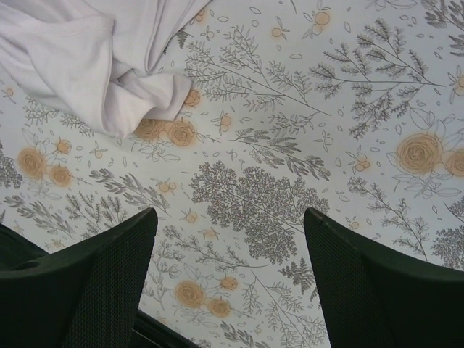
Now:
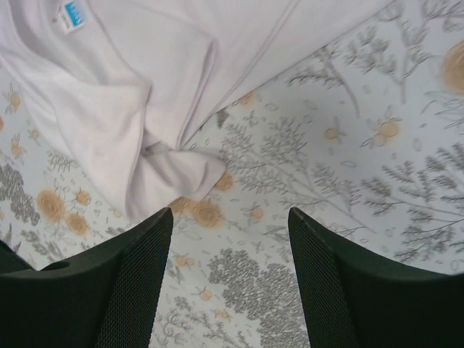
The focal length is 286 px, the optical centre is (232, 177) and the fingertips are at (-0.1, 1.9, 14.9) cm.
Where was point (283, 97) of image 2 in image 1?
[231, 8]
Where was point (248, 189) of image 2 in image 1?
[214, 100]
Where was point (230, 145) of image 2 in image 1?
[193, 62]
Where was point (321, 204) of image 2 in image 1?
[279, 99]
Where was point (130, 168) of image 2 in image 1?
[102, 89]
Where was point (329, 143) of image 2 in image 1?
[276, 41]
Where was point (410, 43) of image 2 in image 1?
out of view
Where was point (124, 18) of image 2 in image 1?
out of view
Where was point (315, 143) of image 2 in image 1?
[265, 44]
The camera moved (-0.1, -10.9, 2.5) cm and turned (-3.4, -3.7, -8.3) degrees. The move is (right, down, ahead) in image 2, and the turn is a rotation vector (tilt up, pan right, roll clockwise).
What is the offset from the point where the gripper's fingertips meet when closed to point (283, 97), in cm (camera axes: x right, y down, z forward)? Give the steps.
In image 1: (231, 8)
Lens distortion: small
Corrected for the turn = (231, 8) rotated by (3.4, 3.7, 8.3) degrees = (276, -14)
Shift in y = -14 - 97 = -111 px
Pixels from centre = -14 - 177 = -191 px
Depth = (focal length * move down - pixels from centre * move ahead) / shift = (286 * (-10.9) - (-191) * 2.5) / (-111) = (-3117.4 - (-477.5)) / (-111) = -2639.9 / (-111) = 23.8 cm
Right of the camera = (x - centre x) * depth / focal length = (283 - 232) * 23.8 / 286 = 4.2 cm
Down from the camera = (y - centre y) * depth / focal length = (97 - 177) * 23.8 / 286 = -6.7 cm
From the fingertips = (right, down, depth) - fingertips = (4.2, -6.7, 23.8) - (-0.1, 1.9, 14.9) = (4.3, -8.6, 8.9) cm
If I closed now, would that point be between the fingertips? no
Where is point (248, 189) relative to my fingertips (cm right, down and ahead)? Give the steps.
In image 1: (214, 100)
Lens distortion: small
Corrected for the turn = (214, 100) rotated by (3.4, 3.7, 8.3) degrees = (245, 81)
Shift in y = 81 - 189 = -108 px
Pixels from centre = 81 - 177 = -96 px
Depth = (focal length * move down - pixels from centre * move ahead) / shift = (286 * (-10.9) - (-96) * 2.5) / (-108) = (-3117.4 - (-240)) / (-108) = -2877.4 / (-108) = 26.6 cm
Right of the camera = (x - centre x) * depth / focal length = (248 - 232) * 26.6 / 286 = 1.5 cm
Down from the camera = (y - centre y) * depth / focal length = (189 - 177) * 26.6 / 286 = 1.1 cm
From the fingertips = (right, down, depth) - fingertips = (1.5, 1.1, 26.6) - (-0.1, 1.9, 14.9) = (1.6, -0.8, 11.7) cm
If I closed now, would that point be between the fingertips? no
